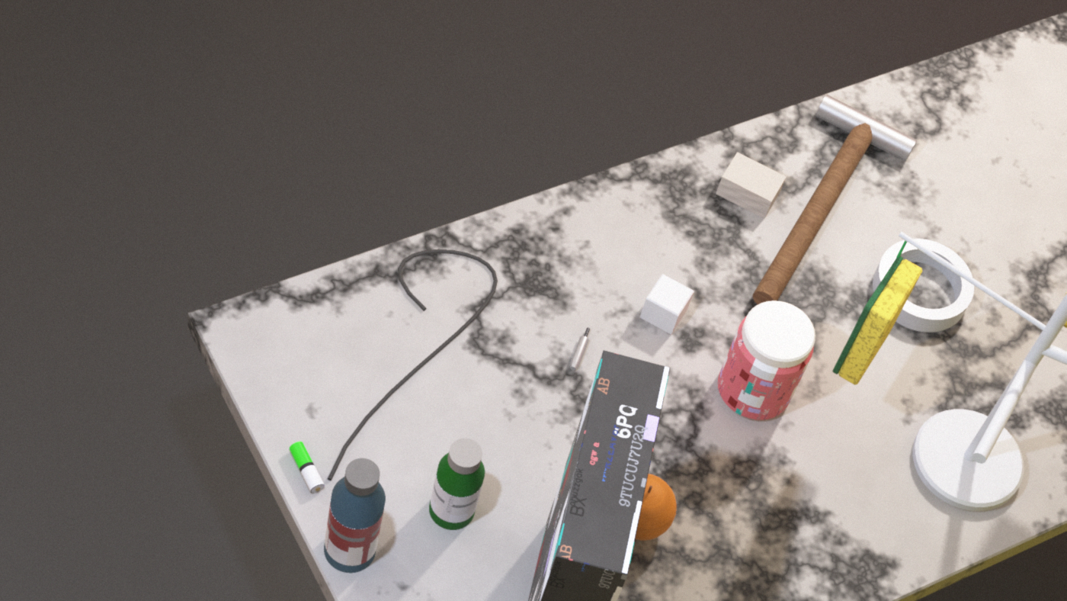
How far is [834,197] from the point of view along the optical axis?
7.312 feet

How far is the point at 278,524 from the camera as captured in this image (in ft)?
8.715

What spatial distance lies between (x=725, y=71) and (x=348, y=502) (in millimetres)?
1531

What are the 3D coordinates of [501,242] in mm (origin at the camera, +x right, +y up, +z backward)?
(-32, 59, -2156)

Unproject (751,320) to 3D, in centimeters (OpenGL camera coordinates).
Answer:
(20.8, -1.9, -201.0)

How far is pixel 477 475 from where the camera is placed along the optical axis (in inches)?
74.79

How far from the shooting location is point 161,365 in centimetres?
275.9

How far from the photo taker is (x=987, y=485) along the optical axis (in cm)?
206.3

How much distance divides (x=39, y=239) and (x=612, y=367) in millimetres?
1344

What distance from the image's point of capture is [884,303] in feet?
6.228

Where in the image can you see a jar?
(767, 360)

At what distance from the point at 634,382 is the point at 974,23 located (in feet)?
5.907

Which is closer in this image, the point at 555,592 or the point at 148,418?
the point at 555,592

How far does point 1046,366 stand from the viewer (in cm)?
217.2

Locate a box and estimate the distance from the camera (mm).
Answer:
(602, 485), 1658 mm

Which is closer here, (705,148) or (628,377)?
(628,377)

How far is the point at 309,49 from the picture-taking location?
3.096 metres

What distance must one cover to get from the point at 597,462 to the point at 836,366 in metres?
0.391

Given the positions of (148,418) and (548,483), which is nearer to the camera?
(548,483)
